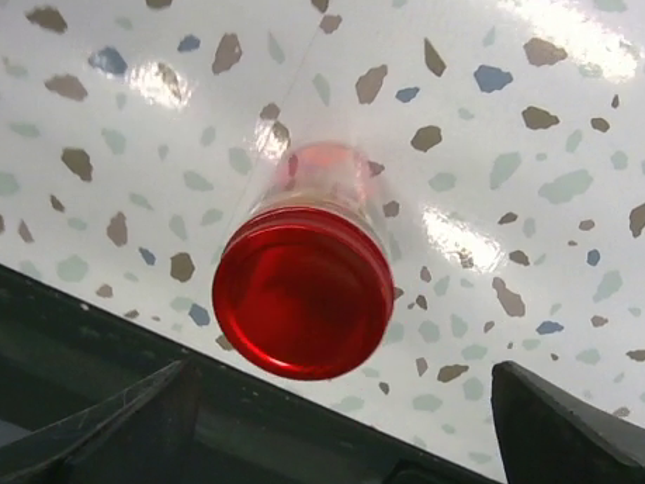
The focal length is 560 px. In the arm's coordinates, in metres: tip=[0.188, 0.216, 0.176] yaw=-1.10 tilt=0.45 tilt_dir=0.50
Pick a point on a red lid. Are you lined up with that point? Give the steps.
Red lid: at (304, 283)
Spot straight below the gripper: (346, 307)
Error right in the picture ≈ -0.014 m
Error up in the picture ≈ 0.008 m
Picture right, in the arm's axes = (cos(yaw), sin(yaw)) = (cos(-1.10), sin(-1.10)) = (0.454, -0.891)
Picture up, in the arm's axes = (-sin(yaw), cos(yaw)) = (0.891, 0.454)
Move = error right * picture right + error up * picture up = -0.014 * (0.454, -0.891) + 0.008 * (0.891, 0.454) = (0.001, 0.016) m
New position = tip + move = (0.188, 0.216) + (0.001, 0.016) = (0.189, 0.232) m
Length of the move = sqrt(0.001^2 + 0.016^2) = 0.016 m
Lined up (within 0.02 m)? 0.016 < 0.02, so yes
